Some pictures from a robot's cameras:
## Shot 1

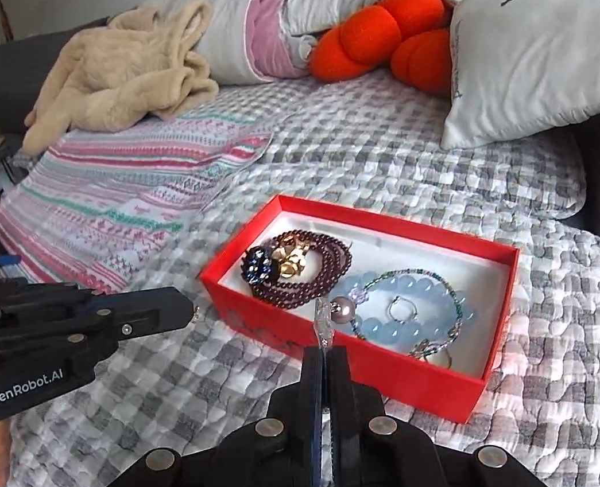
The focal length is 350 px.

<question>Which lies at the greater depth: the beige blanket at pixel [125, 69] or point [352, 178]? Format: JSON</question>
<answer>{"estimate": "beige blanket at pixel [125, 69]"}</answer>
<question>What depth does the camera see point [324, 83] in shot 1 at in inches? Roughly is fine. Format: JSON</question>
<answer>{"estimate_in": 30}</answer>
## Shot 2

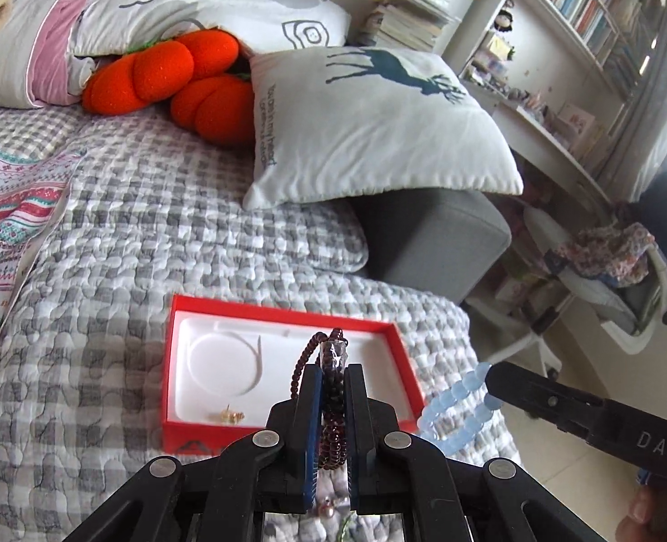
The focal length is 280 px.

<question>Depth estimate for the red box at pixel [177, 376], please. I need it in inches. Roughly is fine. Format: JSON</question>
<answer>{"estimate_in": 7}</answer>
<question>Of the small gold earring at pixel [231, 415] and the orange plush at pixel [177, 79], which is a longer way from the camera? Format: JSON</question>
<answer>{"estimate": "orange plush"}</answer>
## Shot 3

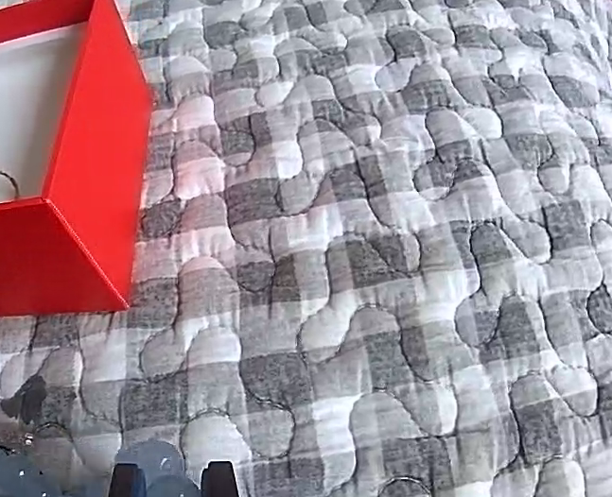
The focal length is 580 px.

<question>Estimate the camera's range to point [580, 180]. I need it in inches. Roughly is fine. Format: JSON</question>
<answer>{"estimate_in": 8}</answer>
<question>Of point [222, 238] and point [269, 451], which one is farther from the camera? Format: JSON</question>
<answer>{"estimate": "point [222, 238]"}</answer>
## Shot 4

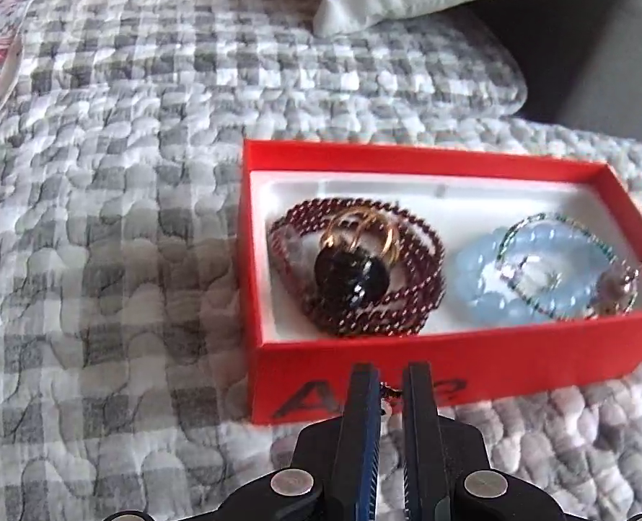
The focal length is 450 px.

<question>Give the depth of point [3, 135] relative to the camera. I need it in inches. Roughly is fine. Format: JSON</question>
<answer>{"estimate_in": 11}</answer>
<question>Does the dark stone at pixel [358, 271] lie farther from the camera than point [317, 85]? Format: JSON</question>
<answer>{"estimate": false}</answer>
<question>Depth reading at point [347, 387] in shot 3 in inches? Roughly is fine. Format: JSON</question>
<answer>{"estimate_in": 6}</answer>
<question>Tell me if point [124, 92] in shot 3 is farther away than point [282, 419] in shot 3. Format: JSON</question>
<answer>{"estimate": true}</answer>
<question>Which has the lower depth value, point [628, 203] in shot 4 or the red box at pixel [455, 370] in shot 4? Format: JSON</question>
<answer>{"estimate": "red box at pixel [455, 370] in shot 4"}</answer>
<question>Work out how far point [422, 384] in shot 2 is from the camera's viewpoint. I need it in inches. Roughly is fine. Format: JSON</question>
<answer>{"estimate_in": 13}</answer>
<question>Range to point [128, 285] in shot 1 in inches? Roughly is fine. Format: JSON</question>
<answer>{"estimate_in": 13}</answer>
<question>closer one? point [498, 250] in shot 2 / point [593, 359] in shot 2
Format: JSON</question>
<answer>{"estimate": "point [498, 250] in shot 2"}</answer>
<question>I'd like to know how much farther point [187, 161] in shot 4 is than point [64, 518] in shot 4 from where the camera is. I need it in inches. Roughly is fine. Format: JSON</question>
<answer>{"estimate_in": 5}</answer>
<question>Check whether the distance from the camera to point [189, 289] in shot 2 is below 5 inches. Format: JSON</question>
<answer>{"estimate": false}</answer>
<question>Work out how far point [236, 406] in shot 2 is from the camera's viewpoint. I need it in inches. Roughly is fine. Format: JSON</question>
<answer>{"estimate_in": 8}</answer>
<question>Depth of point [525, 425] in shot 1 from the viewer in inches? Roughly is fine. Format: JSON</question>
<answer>{"estimate_in": 6}</answer>
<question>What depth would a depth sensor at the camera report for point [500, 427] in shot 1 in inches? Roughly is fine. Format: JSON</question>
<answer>{"estimate_in": 6}</answer>
